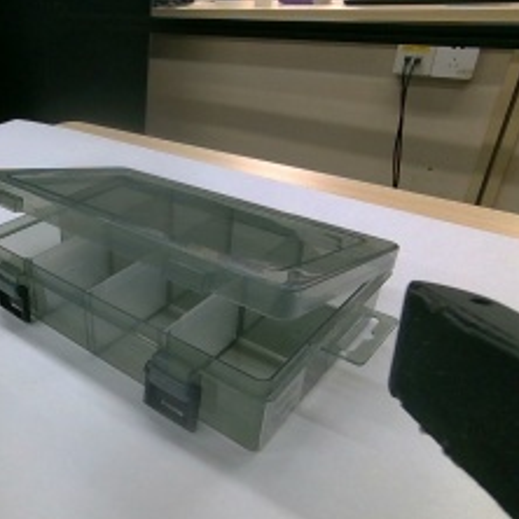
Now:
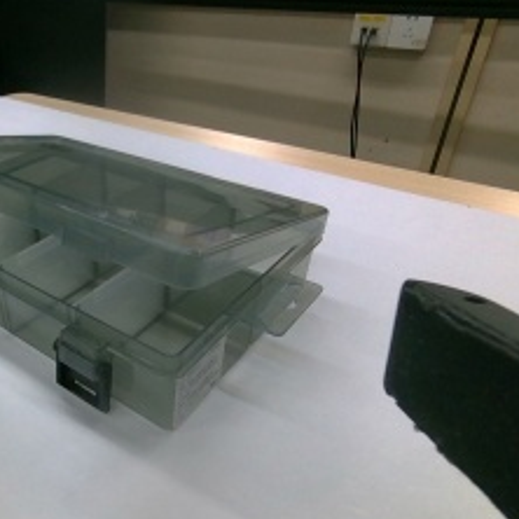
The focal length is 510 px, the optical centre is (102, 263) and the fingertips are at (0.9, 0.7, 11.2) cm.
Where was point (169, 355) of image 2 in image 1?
[260, 380]
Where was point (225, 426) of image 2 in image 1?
[307, 449]
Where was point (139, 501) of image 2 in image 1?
[231, 516]
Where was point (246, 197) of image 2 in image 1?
[315, 231]
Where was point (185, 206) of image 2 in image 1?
[255, 238]
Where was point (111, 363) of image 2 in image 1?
[200, 386]
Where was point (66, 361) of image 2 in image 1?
[156, 382]
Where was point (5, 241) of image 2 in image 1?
[85, 266]
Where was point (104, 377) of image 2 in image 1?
[194, 399]
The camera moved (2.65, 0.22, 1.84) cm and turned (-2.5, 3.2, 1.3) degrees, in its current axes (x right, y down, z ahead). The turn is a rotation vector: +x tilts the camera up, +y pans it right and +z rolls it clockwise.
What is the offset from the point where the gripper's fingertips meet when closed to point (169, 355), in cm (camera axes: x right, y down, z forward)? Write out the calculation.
Same point in image 1: (260, 380)
Lens distortion: small
Corrected for the turn = (260, 380) rotated by (2.5, -3.2, -1.3) degrees = (230, 352)
Disparity in x = 230 - 169 = 61 px
Pixels from centre = 230 - 102 = 128 px
Depth = (focal length * move right - pixels from centre * move ahead) / disparity = (510 * 2.65 - 128 * 1.84) / 61 = (1351.5 - 235.52) / 61 = 1115.98 / 61 = 18.3 cm
Right of the camera = (x - centre x) * depth / focal length = (169 - 102) * 18.3 / 510 = 2.4 cm
Down from the camera = (y - centre y) * depth / focal length = (355 - 263) * 18.3 / 510 = 3.3 cm
From the fingertips = (right, down, depth) - fingertips = (2.4, 3.3, 18.3) - (0.9, 0.7, 11.2) = (1.5, 2.6, 7.1) cm
If I closed now, would that point be between the fingertips? no
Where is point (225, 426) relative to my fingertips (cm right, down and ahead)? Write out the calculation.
Same point in image 1: (307, 449)
Lens distortion: small
Corrected for the turn = (307, 449) rotated by (2.5, -3.2, -1.3) degrees = (276, 416)
Disparity in x = 276 - 225 = 51 px
Pixels from centre = 276 - 102 = 174 px
Depth = (focal length * move right - pixels from centre * move ahead) / disparity = (510 * 2.65 - 174 * 1.84) / 51 = (1351.5 - 320.16) / 51 = 1031.34 / 51 = 20.2 cm
Right of the camera = (x - centre x) * depth / focal length = (225 - 102) * 20.2 / 510 = 4.9 cm
Down from the camera = (y - centre y) * depth / focal length = (426 - 263) * 20.2 / 510 = 6.5 cm
From the fingertips = (right, down, depth) - fingertips = (4.9, 6.5, 20.2) - (0.9, 0.7, 11.2) = (4.0, 5.8, 9.0) cm
If I closed now, would that point be between the fingertips? no
